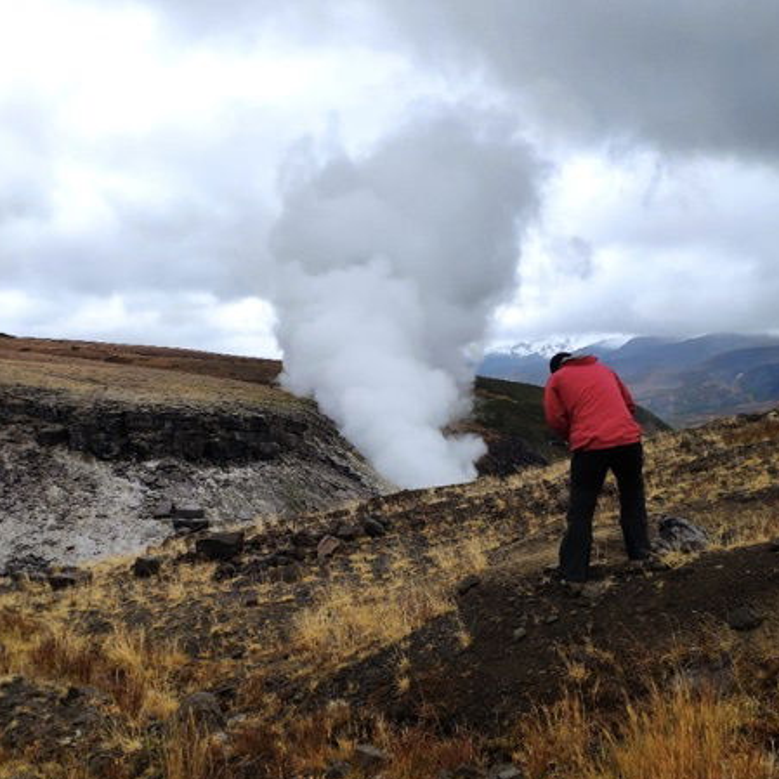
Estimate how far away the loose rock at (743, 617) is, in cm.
539.1
